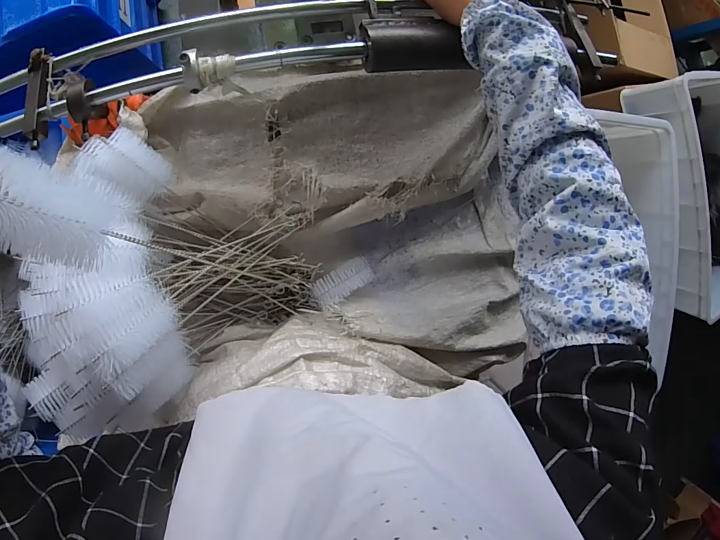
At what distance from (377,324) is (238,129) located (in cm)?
25.8

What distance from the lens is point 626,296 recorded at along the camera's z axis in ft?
0.767

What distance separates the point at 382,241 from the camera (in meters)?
0.522

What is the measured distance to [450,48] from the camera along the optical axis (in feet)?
1.070

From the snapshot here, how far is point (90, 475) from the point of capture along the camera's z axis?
224 millimetres

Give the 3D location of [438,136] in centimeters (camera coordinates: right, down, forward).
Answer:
(9.2, -15.1, 45.9)

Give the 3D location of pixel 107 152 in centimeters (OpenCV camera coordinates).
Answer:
(-20.4, -9.8, 29.0)

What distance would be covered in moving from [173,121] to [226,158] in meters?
0.073

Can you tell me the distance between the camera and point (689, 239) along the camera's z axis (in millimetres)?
773

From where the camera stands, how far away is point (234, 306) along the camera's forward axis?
1.498ft

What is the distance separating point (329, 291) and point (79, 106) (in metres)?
0.338

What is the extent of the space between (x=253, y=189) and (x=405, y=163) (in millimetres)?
170

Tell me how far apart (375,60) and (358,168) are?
0.504ft

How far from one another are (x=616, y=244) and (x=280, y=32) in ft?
1.261

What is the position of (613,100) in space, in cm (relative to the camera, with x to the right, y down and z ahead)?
(66.3, -42.7, 87.5)

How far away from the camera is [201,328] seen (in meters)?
0.427

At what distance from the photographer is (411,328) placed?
0.466m

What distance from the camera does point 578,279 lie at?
0.255 meters
